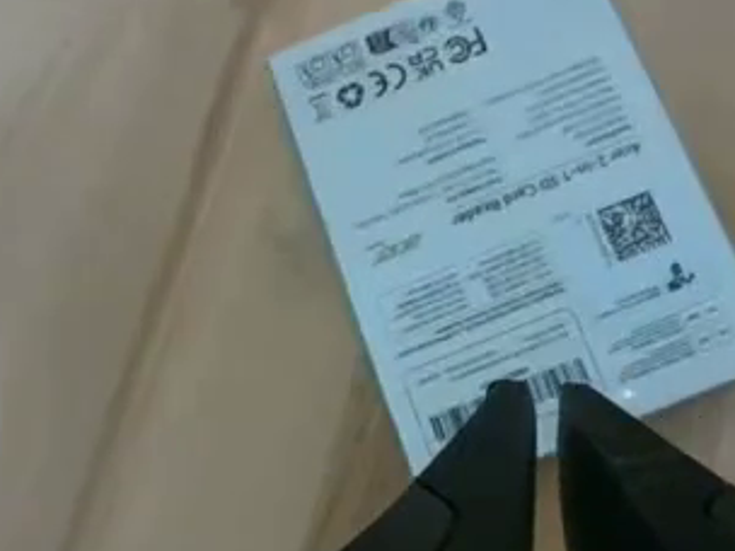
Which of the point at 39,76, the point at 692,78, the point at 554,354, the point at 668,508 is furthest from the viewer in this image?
the point at 39,76

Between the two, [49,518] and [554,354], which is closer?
[554,354]

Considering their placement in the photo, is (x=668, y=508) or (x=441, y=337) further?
(x=441, y=337)

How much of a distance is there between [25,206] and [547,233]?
0.143m

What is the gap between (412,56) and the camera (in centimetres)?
19.1

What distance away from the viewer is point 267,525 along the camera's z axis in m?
0.192

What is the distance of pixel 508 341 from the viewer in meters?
0.170

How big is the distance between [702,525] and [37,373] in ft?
0.617

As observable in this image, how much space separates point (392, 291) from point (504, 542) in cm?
11.8

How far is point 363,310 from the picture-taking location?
0.180m

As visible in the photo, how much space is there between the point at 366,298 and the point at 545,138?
0.055 m

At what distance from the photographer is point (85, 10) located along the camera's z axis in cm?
23.8

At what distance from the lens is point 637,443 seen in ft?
0.267

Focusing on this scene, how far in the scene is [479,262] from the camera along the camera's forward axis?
6.92 inches

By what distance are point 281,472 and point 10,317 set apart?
85mm

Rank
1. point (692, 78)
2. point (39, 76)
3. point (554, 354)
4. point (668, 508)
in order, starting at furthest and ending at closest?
1. point (39, 76)
2. point (692, 78)
3. point (554, 354)
4. point (668, 508)

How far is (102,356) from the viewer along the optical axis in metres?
0.211

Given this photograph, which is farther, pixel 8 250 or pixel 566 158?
pixel 8 250

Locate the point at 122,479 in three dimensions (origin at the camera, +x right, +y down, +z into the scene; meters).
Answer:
(-0.059, 0.050, 0.202)

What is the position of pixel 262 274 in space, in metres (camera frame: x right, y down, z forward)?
(-0.026, 0.000, 0.207)

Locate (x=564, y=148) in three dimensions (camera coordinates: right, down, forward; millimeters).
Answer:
(46, -29, 177)

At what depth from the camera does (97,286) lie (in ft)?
0.708

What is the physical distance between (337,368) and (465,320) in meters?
0.040
